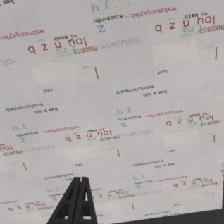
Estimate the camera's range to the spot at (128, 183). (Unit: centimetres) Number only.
26.6
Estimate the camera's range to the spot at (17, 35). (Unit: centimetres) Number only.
17.9
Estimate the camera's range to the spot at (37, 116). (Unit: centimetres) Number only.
21.7
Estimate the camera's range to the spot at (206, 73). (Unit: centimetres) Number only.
19.5
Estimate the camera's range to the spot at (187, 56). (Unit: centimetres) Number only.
18.7
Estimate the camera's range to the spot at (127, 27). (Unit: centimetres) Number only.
17.5
